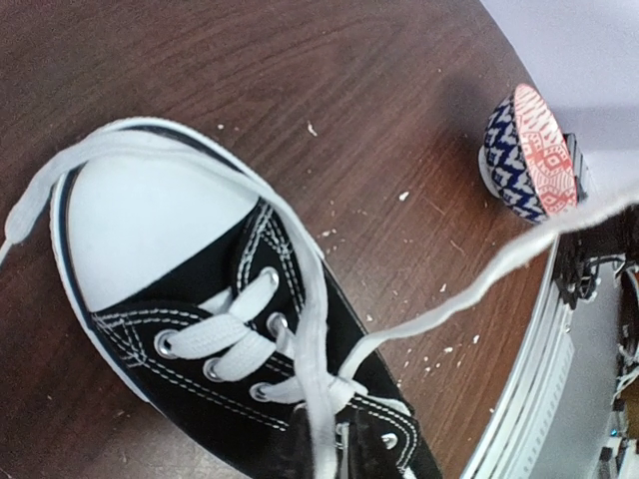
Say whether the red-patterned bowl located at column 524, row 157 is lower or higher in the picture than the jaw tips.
The red-patterned bowl located at column 524, row 157 is higher in the picture.
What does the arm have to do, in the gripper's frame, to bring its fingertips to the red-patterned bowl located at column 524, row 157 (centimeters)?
Roughly 12.3 centimeters to the right, 6.5 centimeters up and 13.0 centimeters forward.
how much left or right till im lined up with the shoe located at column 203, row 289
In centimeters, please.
Best guess: 3.9 centimeters to the left.
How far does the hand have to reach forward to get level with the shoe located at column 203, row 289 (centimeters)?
The shoe located at column 203, row 289 is 1.9 centimeters ahead.
